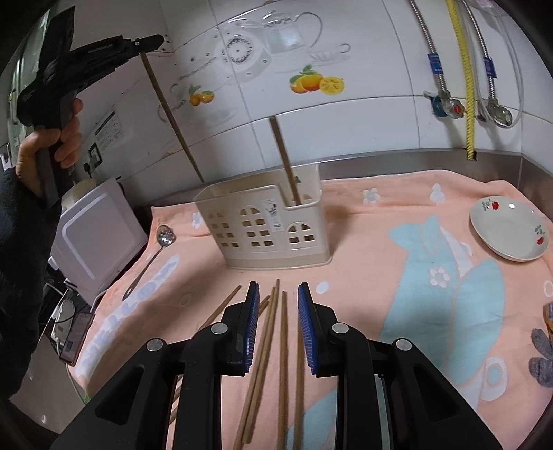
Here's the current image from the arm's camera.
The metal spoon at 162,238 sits 548 millimeters from the camera.
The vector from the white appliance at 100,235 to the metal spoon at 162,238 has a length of 190 millimeters.
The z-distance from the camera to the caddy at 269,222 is 297 millimeters.
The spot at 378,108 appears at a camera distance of 309 millimeters.
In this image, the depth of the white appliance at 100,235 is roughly 436 millimeters.
